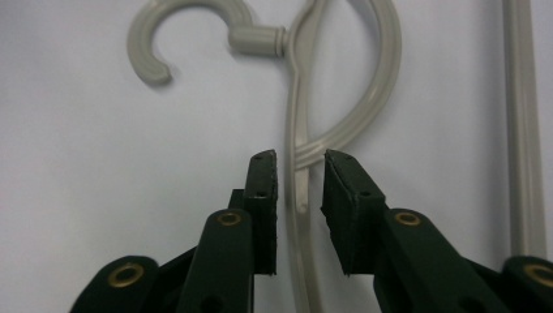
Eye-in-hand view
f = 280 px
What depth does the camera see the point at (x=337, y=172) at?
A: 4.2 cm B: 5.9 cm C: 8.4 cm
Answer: C
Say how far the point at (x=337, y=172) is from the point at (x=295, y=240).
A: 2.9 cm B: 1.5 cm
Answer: A
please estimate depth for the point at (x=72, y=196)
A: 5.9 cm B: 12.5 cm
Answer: B
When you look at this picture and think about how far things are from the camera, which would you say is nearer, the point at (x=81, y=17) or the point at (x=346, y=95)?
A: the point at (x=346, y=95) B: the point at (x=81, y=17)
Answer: A
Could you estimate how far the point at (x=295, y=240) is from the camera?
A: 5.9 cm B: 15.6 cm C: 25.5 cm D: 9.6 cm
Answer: D
